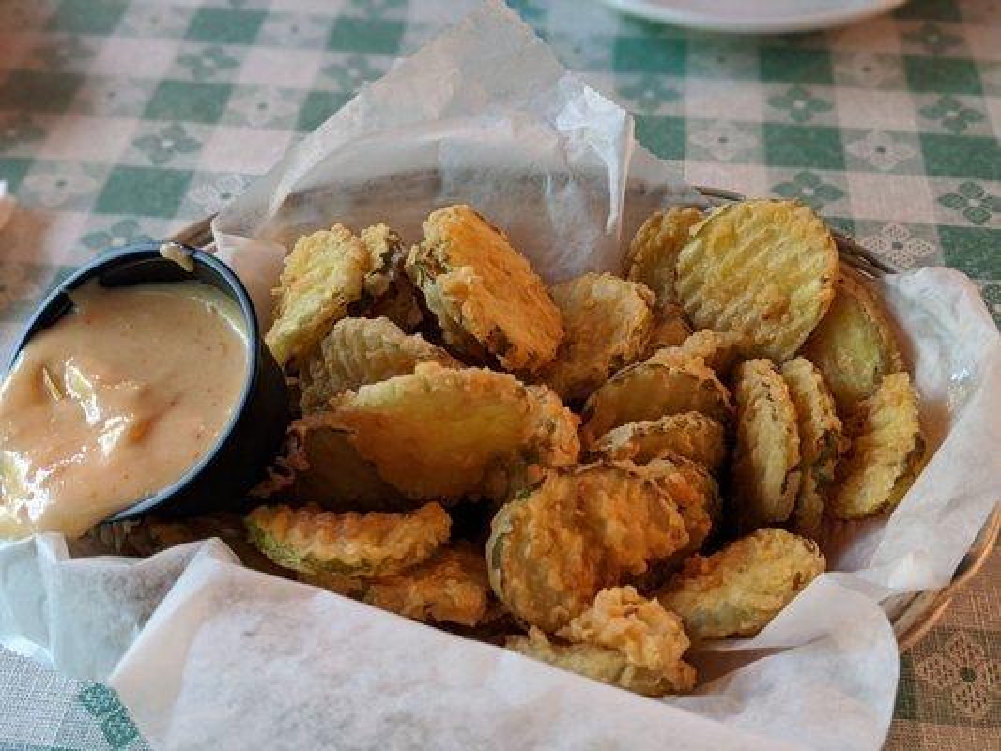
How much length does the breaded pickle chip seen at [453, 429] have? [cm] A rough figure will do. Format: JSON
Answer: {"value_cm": 6}
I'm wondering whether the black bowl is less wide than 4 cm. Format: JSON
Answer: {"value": false}
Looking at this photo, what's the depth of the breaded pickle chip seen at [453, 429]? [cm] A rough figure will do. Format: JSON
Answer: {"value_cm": 43}
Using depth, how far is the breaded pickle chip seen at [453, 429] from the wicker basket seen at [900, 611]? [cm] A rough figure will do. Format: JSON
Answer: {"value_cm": 11}
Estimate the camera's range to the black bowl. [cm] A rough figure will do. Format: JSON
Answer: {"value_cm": 43}
